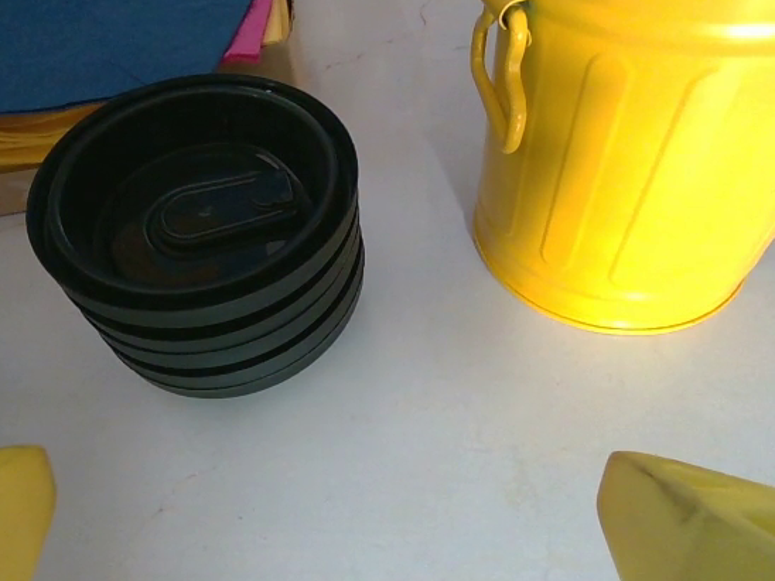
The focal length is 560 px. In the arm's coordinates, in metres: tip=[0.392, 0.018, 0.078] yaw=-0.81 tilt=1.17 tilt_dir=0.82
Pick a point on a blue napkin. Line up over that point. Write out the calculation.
Blue napkin: at (0, 24)
Spot straight below the gripper: (356, 568)
Error right in the picture: about -0.137 m
Error up in the picture: about 0.191 m
Picture right, in the arm's axes = (cos(yaw), sin(yaw)) = (cos(-0.81), sin(-0.81)) = (0.689, -0.724)
Picture up, in the arm's axes = (-sin(yaw), cos(yaw)) = (0.724, 0.689)
Move = error right * picture right + error up * picture up = -0.137 * (0.689, -0.724) + 0.191 * (0.724, 0.689) = (0.044, 0.231) m
Goal = tip + move = (0.392, 0.018) + (0.044, 0.231) = (0.436, 0.249) m
Length of the move = sqrt(0.044^2 + 0.231^2) = 0.235 m
Lined up before moving (within 0.02 m)? 0.235 >= 0.02, so no
